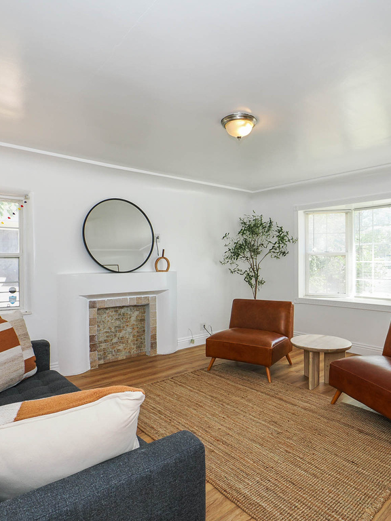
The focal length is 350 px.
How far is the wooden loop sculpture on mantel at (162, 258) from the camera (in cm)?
490.6
